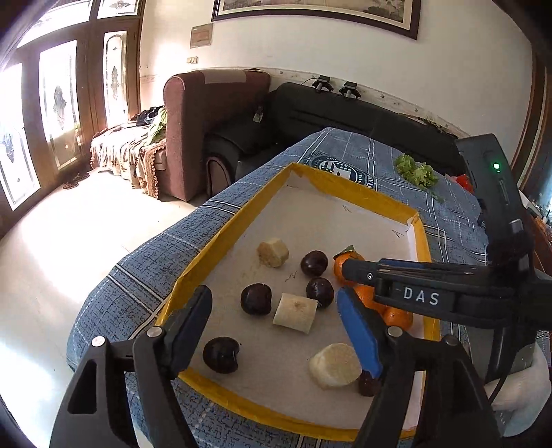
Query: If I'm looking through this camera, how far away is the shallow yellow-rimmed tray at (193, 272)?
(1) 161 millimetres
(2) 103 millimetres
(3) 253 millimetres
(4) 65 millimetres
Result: 1
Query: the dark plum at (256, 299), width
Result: 26 millimetres
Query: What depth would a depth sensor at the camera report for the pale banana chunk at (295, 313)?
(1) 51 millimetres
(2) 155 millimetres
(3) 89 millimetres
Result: 2
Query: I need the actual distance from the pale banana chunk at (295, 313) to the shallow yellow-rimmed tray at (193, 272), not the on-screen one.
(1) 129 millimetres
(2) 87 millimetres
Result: 2
